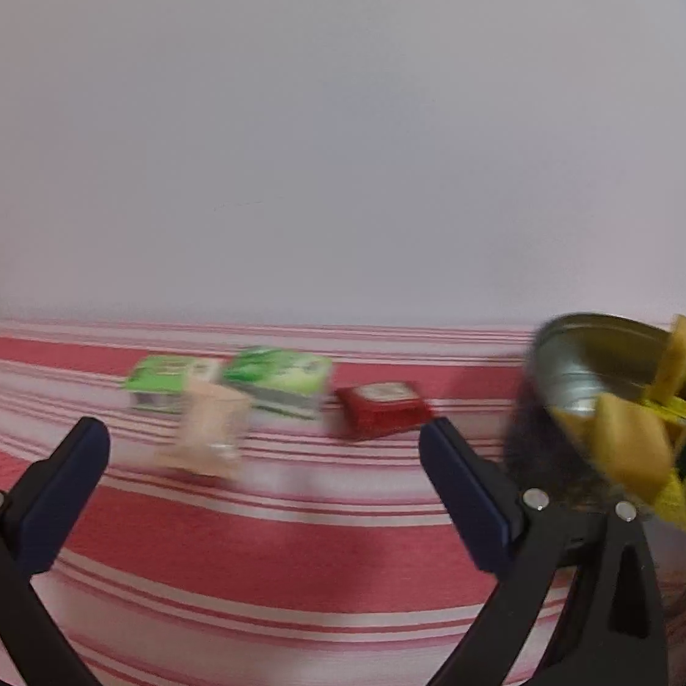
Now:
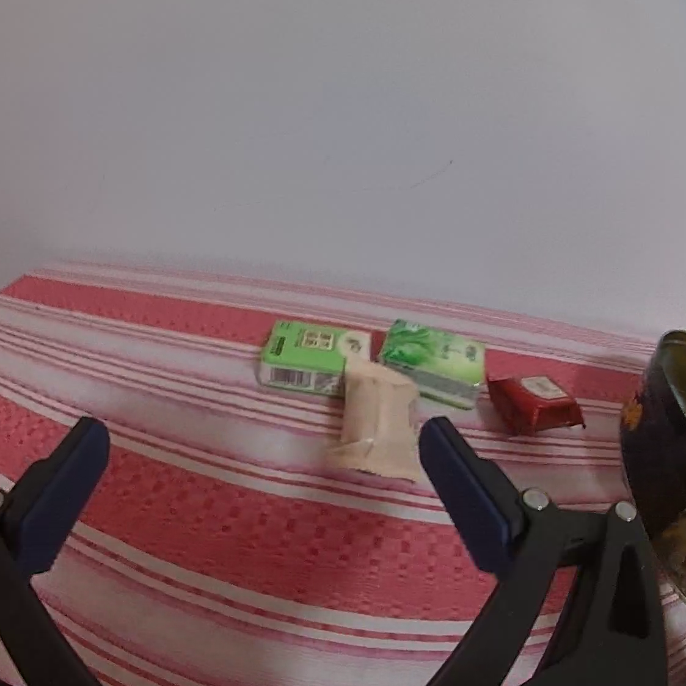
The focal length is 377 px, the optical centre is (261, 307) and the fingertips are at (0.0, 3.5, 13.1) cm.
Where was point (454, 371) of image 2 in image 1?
[287, 384]
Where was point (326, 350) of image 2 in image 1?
[174, 376]
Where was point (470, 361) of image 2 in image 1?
[306, 375]
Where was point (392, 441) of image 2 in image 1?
[211, 444]
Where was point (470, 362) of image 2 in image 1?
[306, 375]
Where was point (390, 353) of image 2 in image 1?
[228, 374]
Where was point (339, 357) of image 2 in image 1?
[183, 381]
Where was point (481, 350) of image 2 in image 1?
[327, 364]
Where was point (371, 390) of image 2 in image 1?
[201, 404]
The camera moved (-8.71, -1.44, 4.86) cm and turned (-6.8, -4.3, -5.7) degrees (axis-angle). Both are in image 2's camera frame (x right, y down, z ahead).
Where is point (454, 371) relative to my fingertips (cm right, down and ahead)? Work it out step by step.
Match in image 1: (287, 384)
Lens distortion: too large to triangulate
Depth by eye ≈ 20.8 cm
Right of the camera ≈ 11.9 cm
Down from the camera ≈ 3.9 cm
Offset = (right, down, depth) - fingertips = (11.9, 3.9, 20.8) - (0.0, 3.5, 13.1) = (11.9, 0.4, 7.7) cm
Between the fingers? no
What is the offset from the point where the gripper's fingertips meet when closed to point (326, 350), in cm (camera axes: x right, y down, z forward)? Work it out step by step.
Match in image 1: (174, 376)
Lens distortion: small
With the camera's turn undone = (174, 376) rotated by (6.8, 4.3, 5.7) degrees = (200, 323)
Disparity in x = 200 - 326 = -126 px
Pixels from centre = 200 - 261 = -61 px
Depth = (focal length × move right - pixels from centre × move ahead) / disparity = (377 × (-8.71) - (-61) × 4.86) / (-126) = (-3283.67 - (-296.46)) / (-126) = -2987.21 / (-126) = 23.7 cm
Right of the camera = (x - centre x) × depth / focal length = (326 - 261) × 23.7 / 377 = 4.1 cm
Down from the camera = (y - centre y) × depth / focal length = (350 - 307) × 23.7 / 377 = 2.7 cm
Offset = (right, down, depth) - fingertips = (4.1, 2.7, 23.7) - (0.0, 3.5, 13.1) = (4.1, -0.8, 10.6) cm
Between the fingers? no
